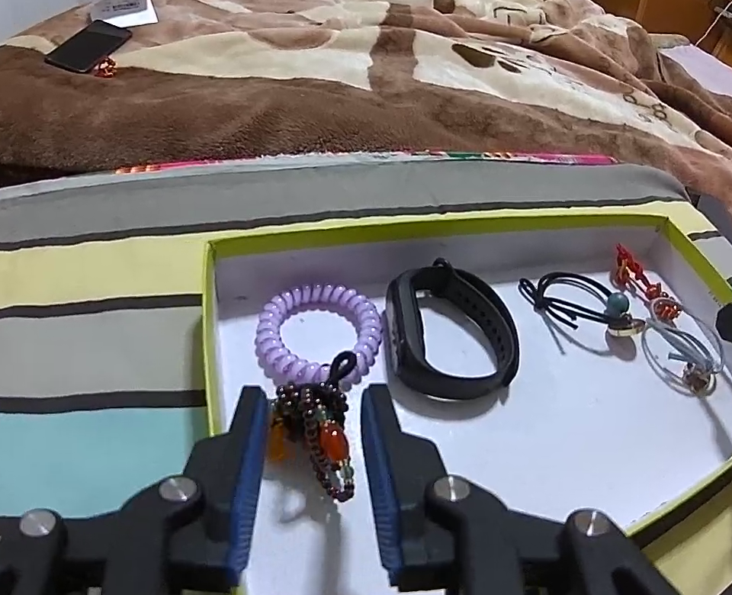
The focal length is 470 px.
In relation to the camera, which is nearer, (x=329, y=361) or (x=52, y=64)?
(x=329, y=361)

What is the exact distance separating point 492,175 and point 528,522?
0.271 meters

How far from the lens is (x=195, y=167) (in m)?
0.267

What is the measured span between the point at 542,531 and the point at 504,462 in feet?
0.312

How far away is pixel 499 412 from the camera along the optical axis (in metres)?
0.179

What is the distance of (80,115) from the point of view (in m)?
0.430

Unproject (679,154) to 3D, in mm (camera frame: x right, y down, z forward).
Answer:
(515, -220, 610)

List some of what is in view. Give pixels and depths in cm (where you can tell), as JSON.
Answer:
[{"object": "purple coil tie", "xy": [319, 323]}, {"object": "teal bead", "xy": [617, 303], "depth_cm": 22.1}, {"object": "black fitness band", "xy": [451, 333]}, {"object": "brown blanket", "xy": [394, 75], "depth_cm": 61.2}]

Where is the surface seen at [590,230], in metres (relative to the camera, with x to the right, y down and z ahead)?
(0.129, -0.036, 0.244)

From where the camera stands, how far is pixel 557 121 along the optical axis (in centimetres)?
60.7

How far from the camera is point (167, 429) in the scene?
154mm

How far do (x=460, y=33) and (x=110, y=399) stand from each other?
94.2 cm

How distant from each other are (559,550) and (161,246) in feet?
0.708

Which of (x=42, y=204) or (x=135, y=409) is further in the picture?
(x=42, y=204)

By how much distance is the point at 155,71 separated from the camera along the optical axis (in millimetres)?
535

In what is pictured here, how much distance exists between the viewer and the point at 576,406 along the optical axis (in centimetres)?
18.5

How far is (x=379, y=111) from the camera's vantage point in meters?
0.486

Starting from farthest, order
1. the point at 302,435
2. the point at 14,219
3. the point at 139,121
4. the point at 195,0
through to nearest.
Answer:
the point at 195,0, the point at 139,121, the point at 14,219, the point at 302,435
